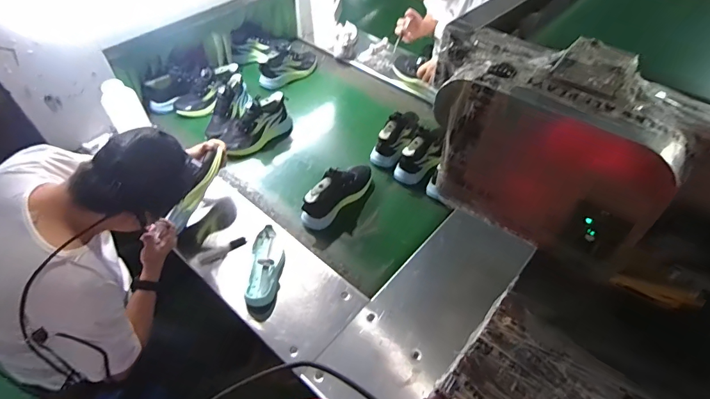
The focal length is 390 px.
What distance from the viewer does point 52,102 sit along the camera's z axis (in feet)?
3.757

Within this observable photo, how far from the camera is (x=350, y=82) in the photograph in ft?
5.253

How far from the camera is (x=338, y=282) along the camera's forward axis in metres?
0.975

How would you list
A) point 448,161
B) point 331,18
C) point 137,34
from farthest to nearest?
point 331,18
point 137,34
point 448,161

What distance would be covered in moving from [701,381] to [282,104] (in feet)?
4.023

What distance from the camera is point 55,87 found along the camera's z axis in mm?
1135

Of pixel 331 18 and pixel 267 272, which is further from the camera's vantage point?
pixel 331 18

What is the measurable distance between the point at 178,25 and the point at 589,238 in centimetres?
138.5

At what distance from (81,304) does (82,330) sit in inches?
2.17

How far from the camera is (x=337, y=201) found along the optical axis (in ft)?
3.750

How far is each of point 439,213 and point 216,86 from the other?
3.000 feet

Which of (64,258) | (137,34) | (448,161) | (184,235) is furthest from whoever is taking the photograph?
(137,34)

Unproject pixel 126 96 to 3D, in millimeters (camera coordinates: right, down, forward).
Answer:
(-678, -307, 1159)

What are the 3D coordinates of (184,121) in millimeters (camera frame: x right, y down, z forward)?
(-630, -288, 1443)

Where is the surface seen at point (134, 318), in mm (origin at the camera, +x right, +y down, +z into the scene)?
(-504, 272, 891)

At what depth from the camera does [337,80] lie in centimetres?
160.4

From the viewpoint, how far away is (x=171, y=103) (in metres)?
1.446

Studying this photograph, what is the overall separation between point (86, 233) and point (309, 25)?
1.362 metres

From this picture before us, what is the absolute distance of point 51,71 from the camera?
43.74 inches

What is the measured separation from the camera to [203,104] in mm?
1429

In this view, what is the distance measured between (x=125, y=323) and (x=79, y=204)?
25.3cm

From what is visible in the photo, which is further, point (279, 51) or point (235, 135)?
point (279, 51)
